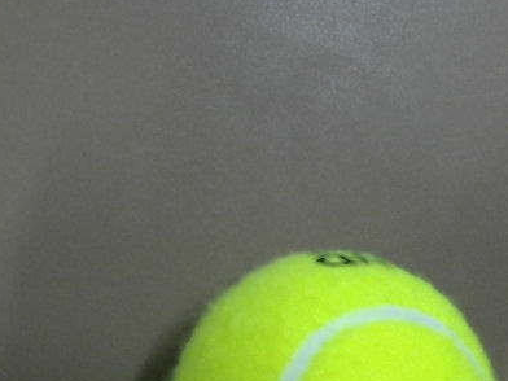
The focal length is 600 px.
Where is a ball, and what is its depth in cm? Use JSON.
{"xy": [325, 338], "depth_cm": 10.8}
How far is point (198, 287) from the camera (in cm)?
15.8
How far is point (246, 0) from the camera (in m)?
0.174
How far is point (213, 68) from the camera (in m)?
0.169
